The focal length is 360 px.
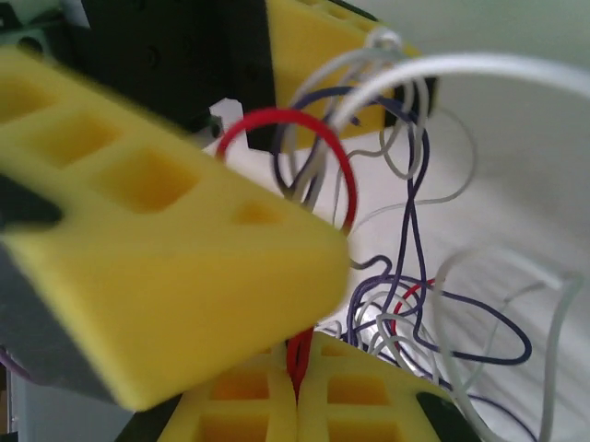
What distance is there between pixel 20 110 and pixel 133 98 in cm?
5.7

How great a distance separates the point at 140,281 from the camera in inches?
1.50

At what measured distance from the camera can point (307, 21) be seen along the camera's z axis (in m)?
0.11

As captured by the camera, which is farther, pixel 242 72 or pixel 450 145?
pixel 450 145

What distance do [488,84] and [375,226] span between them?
3.62 inches

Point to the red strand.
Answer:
[276, 114]

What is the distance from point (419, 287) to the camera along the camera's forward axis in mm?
183

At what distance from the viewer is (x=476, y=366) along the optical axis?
0.522 ft

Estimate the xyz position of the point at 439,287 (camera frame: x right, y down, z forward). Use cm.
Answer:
(7.0, 3.2, 17.4)

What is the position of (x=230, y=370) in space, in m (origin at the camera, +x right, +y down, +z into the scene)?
(-0.012, 0.029, 0.071)

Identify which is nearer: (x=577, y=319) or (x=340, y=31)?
(x=340, y=31)

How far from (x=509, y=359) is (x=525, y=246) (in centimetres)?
4.9

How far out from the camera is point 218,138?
151 millimetres

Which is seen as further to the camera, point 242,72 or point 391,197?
point 391,197

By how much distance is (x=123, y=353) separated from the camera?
0.04m

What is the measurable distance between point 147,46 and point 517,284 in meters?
0.17

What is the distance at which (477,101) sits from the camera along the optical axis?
180 mm

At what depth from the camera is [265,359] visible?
0.07 m
